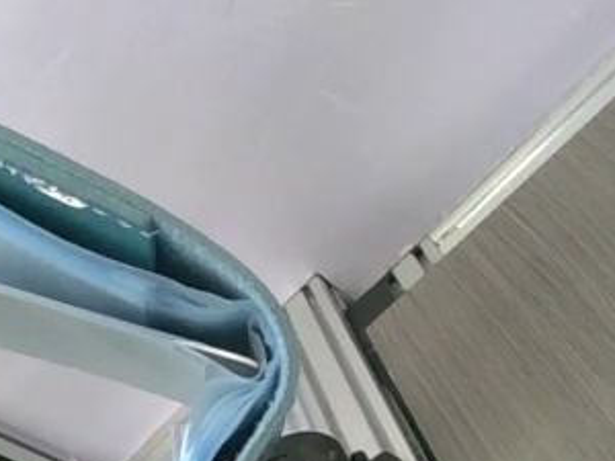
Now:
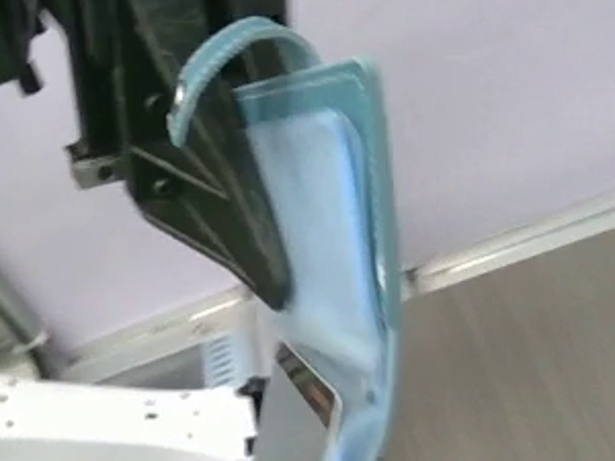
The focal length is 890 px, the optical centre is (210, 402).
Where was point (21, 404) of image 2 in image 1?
out of view
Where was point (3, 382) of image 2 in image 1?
out of view
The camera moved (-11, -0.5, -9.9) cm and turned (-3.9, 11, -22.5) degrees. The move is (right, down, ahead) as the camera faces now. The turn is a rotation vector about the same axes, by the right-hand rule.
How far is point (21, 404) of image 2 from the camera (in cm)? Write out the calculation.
Match in image 1: out of view, so can't triangulate
Depth by eye ~ 52.4 cm
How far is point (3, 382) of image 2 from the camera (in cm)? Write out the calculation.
Match in image 1: out of view, so can't triangulate
Depth by eye ~ 53.1 cm
